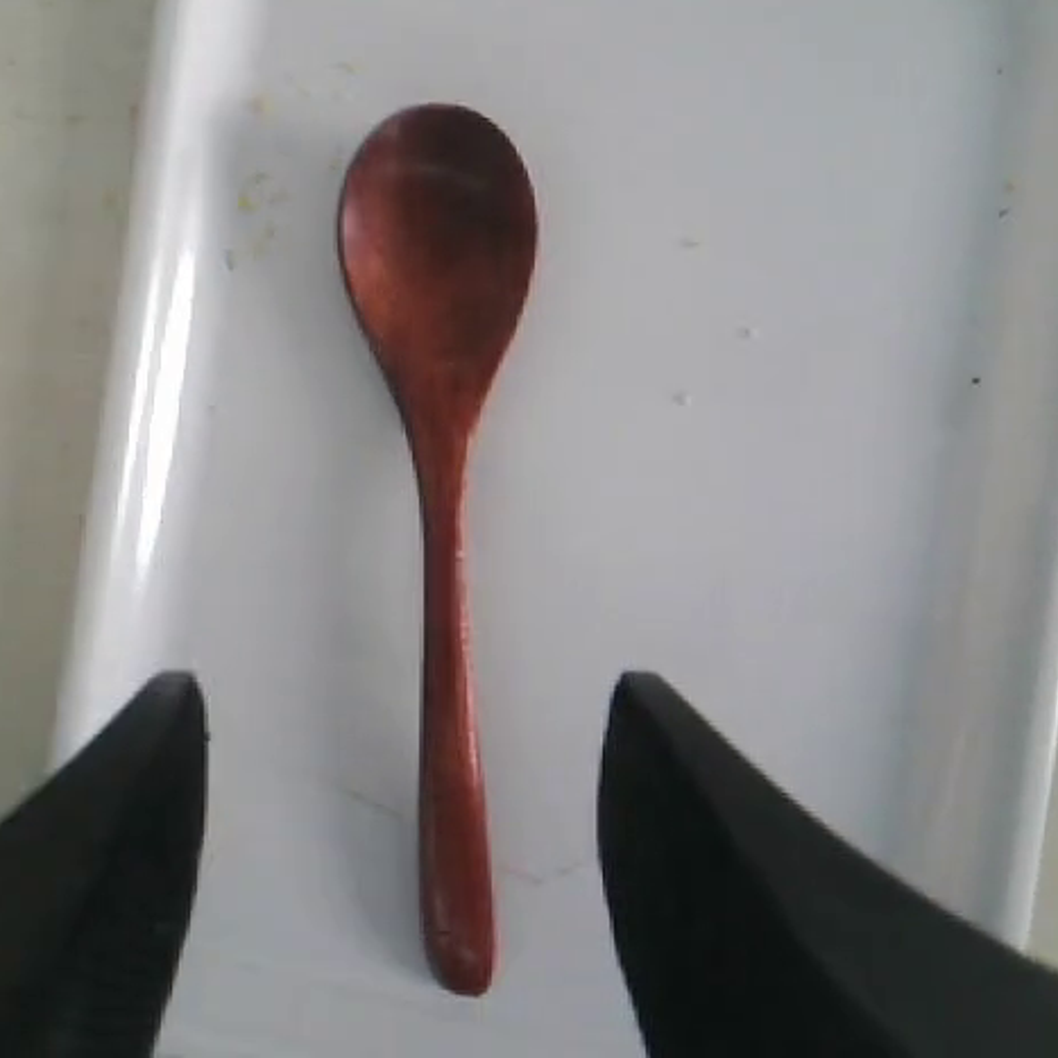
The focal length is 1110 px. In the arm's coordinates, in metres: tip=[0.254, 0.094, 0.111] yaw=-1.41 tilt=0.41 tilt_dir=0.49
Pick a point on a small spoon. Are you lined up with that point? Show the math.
Small spoon: pixel (447, 538)
Spot straight below the gripper: (480, 630)
Offset right in the picture ≈ -0.007 m
Offset up in the picture ≈ 0.019 m
Picture right, in the arm's axes = (cos(yaw), sin(yaw)) = (cos(-1.41), sin(-1.41)) = (0.160, -0.987)
Picture up, in the arm's axes = (-sin(yaw), cos(yaw)) = (0.987, 0.160)
Move = offset right × picture right + offset up × picture up = -0.007 × (0.160, -0.987) + 0.019 × (0.987, 0.160) = (0.018, 0.010) m
Target = tip + move = (0.254, 0.094) + (0.018, 0.010) = (0.272, 0.104) m
Length of the move = √(0.018² + 0.010²) = 0.021 m
Lined up (within 0.02 m)? 0.021 ≥ 0.02, so no
